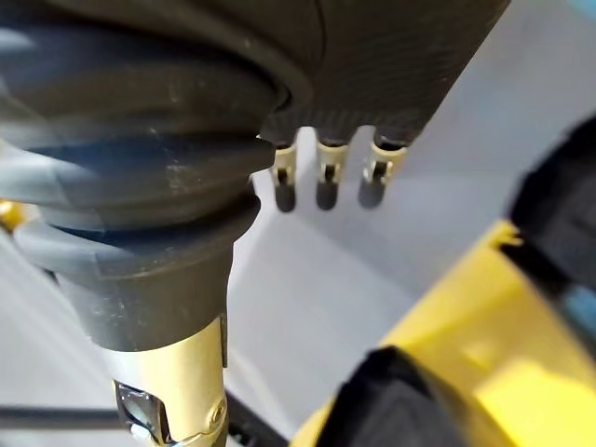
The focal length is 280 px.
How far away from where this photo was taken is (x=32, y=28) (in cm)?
3.7

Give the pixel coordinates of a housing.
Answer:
[400,399]

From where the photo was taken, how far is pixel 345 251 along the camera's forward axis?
71.3 centimetres

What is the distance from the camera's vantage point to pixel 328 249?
724 millimetres

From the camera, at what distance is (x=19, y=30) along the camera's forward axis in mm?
37

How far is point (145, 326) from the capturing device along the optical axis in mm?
69

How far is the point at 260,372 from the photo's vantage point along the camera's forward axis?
0.866 metres

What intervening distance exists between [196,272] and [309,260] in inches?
26.75

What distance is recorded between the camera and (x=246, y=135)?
65 millimetres

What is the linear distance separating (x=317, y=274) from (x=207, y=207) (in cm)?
69.8

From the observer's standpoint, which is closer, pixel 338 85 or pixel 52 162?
pixel 52 162

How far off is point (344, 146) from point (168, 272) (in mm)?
112

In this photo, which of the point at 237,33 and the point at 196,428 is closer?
the point at 237,33

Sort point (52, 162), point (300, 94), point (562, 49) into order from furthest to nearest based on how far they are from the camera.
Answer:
point (562, 49) → point (300, 94) → point (52, 162)

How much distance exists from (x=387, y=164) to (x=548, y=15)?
2.298 ft

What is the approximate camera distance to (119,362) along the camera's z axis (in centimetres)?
7.5

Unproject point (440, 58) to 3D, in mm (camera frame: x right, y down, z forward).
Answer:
(32, -39, 62)

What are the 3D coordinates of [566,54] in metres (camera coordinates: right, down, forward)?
(0.525, -0.350, 0.526)
